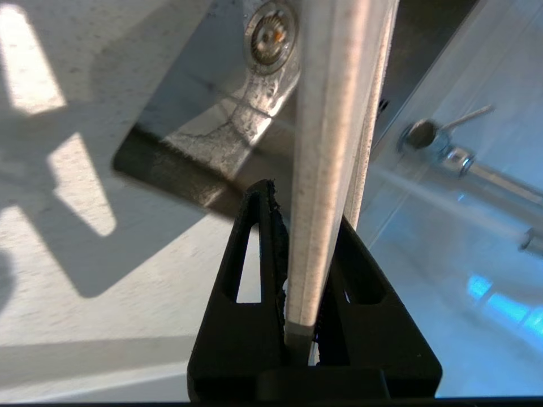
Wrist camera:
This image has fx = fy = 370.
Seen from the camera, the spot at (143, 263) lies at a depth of 33 centimeters.
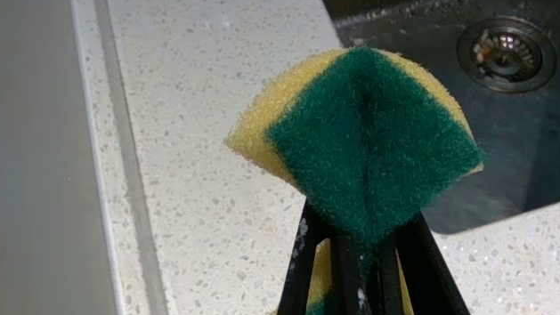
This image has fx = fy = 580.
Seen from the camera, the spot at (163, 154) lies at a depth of 38 centimeters.
